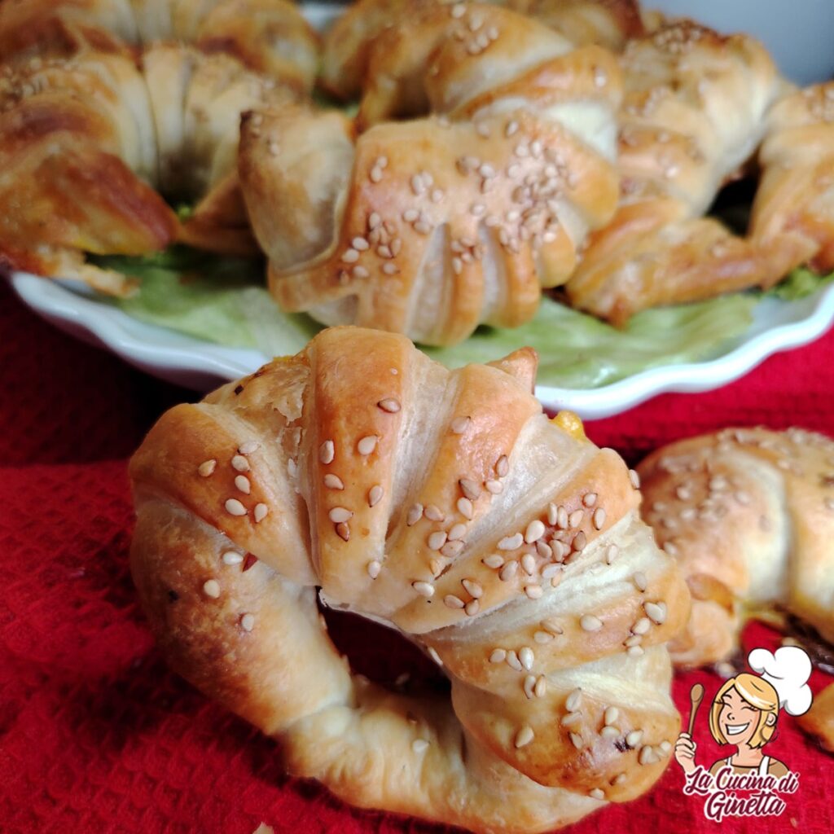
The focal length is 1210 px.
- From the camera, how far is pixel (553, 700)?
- roughly 19.3 centimeters
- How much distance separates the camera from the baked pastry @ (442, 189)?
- roughly 26.3 centimeters
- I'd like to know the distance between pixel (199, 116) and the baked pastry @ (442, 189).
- roughly 7.3 centimeters
